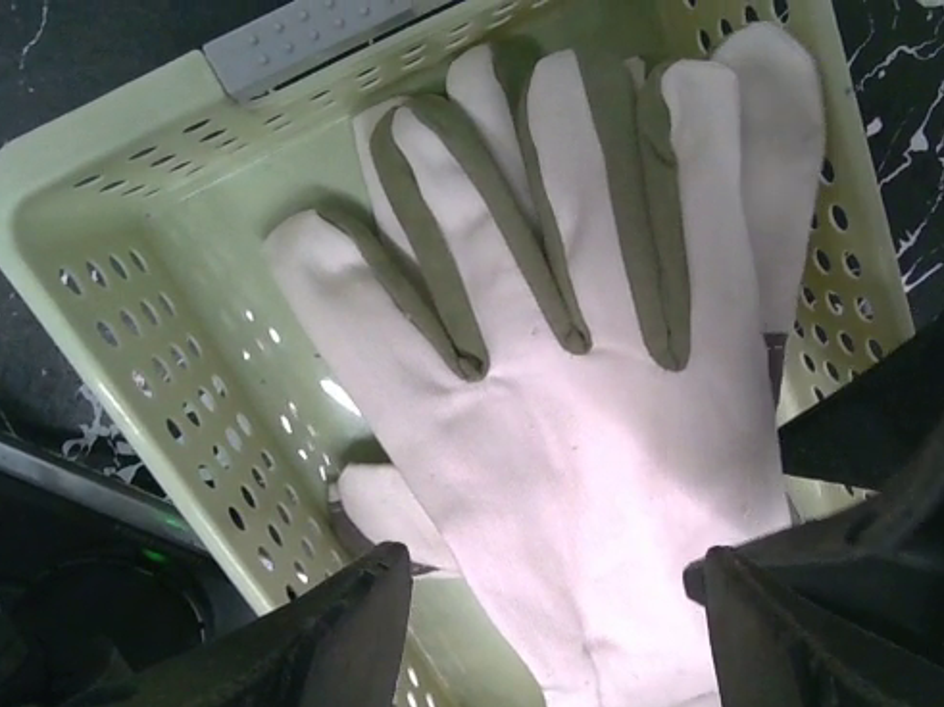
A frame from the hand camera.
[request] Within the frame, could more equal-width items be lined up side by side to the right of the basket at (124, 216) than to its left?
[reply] yes
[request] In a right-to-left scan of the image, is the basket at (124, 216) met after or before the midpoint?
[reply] after
